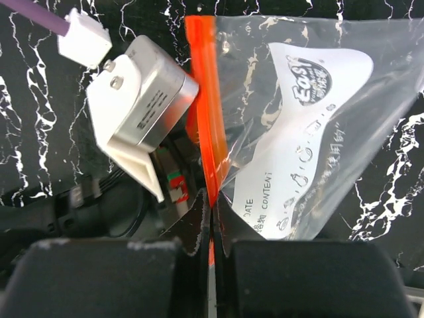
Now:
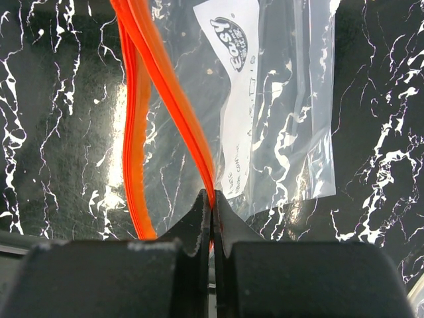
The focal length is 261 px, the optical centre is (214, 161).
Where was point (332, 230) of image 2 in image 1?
[357, 200]
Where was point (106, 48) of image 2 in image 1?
[127, 28]
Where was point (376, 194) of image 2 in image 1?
[400, 160]
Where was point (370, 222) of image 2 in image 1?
[395, 189]
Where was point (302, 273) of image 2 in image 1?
on the gripper
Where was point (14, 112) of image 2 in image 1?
[45, 96]
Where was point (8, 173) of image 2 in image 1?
[41, 155]
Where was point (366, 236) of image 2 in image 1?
[391, 204]
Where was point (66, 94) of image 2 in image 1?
[91, 75]
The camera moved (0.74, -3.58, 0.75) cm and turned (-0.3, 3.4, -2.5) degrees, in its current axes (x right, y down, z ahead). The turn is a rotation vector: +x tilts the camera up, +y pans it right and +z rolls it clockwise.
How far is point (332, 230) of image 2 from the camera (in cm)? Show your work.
Same point in image 1: (357, 200)
Lens distortion: small
Corrected for the turn = (357, 200) rotated by (0.3, -3.4, 2.5) degrees = (336, 203)
Shift in y = 203 − 230 = -27 px
Pixels from centre = 203 − 161 = 42 px
Depth = (focal length × move down − pixels from centre × move ahead) / shift = (261 × (-3.58) − 42 × 0.75) / (-27) = (-934.38 − 31.5) / (-27) = -965.88 / (-27) = 35.8 cm
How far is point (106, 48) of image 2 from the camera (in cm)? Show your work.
Same point in image 1: (127, 28)
Lens distortion: small
Corrected for the turn = (127, 28) rotated by (0.3, -3.4, 2.5) degrees = (115, 19)
Shift in y = 19 − 48 = -29 px
Pixels from centre = 19 − 161 = -142 px
Depth = (focal length × move down − pixels from centre × move ahead) / shift = (261 × (-3.58) − (-142) × 0.75) / (-29) = (-934.38 − (-106.5)) / (-29) = -827.88 / (-29) = 28.5 cm
